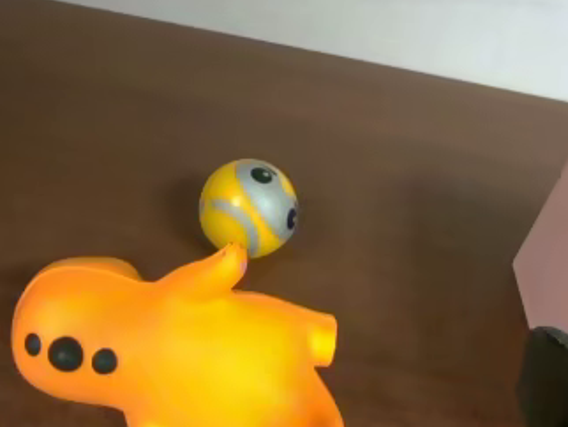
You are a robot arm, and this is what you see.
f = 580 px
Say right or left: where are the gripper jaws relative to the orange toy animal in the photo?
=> Right.
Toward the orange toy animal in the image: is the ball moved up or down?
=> Down.
